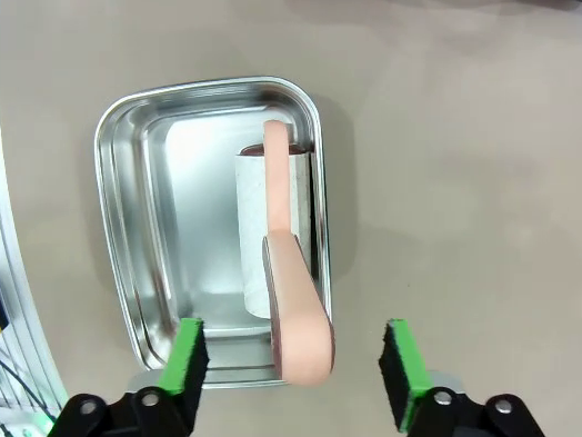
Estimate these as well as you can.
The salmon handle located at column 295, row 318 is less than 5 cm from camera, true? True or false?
False
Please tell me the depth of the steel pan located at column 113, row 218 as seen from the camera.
I'd say 22.3 cm.
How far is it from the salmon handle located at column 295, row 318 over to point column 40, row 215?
About 25.4 cm apart.
